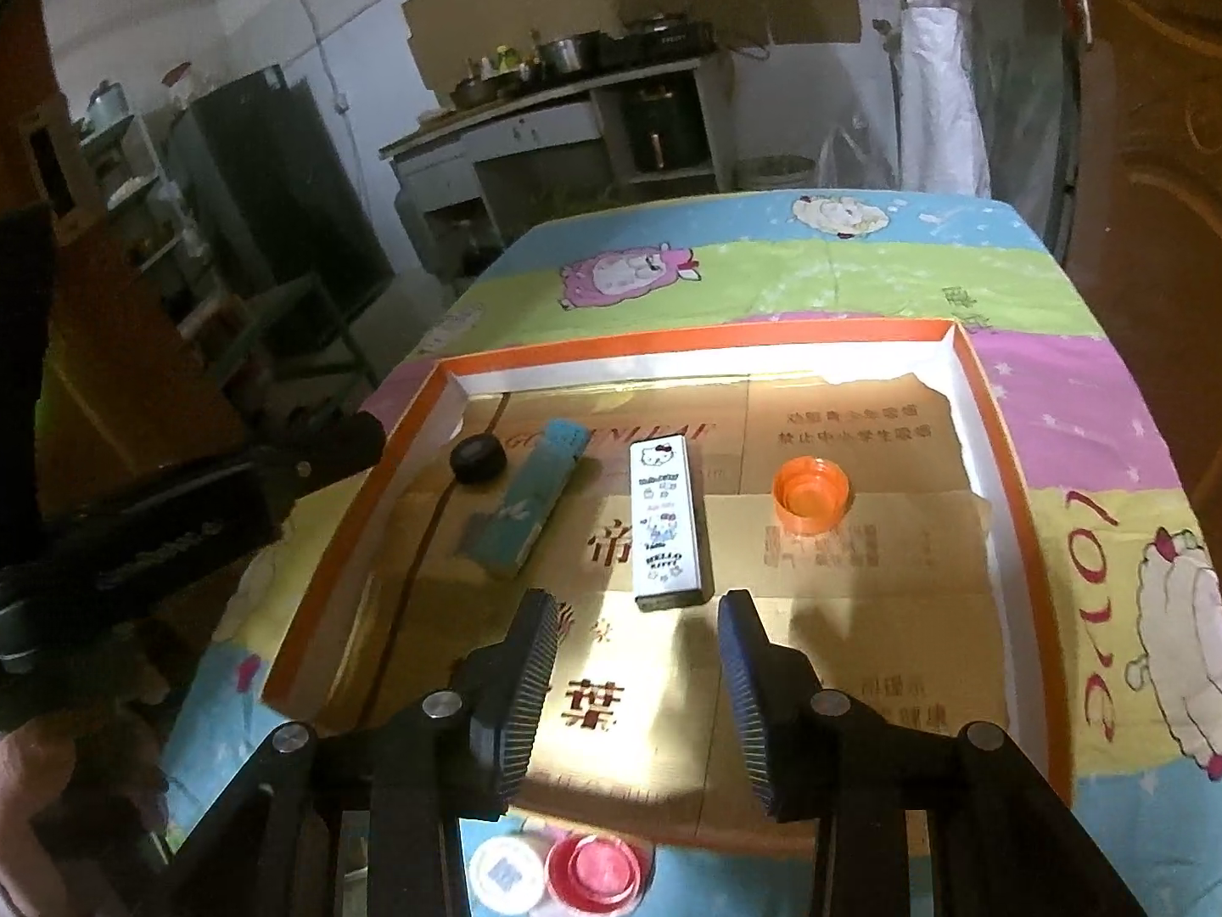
In the photo, the orange cup appears, relative to the white cap seen at 507,876, more to the right.
Relative to the orange cup, the white cap seen at 507,876 in camera depth is closer.
The orange cup is the target; the vertical direction the white cap seen at 507,876 needs to travel in the image is up.
